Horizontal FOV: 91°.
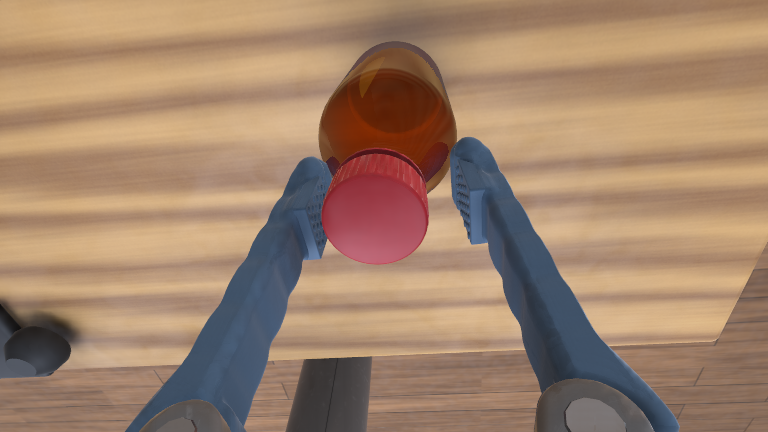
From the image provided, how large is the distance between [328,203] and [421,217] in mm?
29

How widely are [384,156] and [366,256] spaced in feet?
0.109

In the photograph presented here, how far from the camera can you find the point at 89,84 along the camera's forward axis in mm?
271

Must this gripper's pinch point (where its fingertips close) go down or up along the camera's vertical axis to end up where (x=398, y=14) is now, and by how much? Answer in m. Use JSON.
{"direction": "up", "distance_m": 0.111}

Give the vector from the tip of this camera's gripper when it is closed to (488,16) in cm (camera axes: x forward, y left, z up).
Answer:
(6.3, -6.2, 10.9)

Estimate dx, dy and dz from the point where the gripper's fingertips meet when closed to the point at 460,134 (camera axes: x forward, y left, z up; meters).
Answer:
(0.104, -0.053, 0.044)

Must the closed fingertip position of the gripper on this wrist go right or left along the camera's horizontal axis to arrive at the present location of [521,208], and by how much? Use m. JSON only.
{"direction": "right", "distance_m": 0.041}

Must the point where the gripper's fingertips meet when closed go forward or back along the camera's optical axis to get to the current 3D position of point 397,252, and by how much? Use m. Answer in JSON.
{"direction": "back", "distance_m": 0.052}

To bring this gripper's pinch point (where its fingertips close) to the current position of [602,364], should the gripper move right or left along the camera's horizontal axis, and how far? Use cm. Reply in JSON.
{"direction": "right", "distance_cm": 3.9}

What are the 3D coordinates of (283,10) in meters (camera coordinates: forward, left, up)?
(0.241, 0.064, 0.131)

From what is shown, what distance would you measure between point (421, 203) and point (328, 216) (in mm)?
29

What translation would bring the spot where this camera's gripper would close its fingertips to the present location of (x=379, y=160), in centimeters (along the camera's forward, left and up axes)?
(-5.8, 0.5, 0.1)

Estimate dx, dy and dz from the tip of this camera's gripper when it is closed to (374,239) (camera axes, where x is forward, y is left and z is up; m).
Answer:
(-0.054, 0.007, -0.024)

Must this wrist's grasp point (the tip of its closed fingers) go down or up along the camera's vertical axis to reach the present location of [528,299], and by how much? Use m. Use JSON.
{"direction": "down", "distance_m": 0.037}

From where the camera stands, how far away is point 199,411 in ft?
0.250

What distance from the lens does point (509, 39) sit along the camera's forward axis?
0.804 feet

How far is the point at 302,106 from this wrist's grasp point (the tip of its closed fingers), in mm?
132

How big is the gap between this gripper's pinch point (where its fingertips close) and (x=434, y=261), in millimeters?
182

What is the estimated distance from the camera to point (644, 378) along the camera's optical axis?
63.97 inches

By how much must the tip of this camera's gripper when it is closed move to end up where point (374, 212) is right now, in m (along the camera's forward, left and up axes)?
(-0.059, 0.007, -0.015)
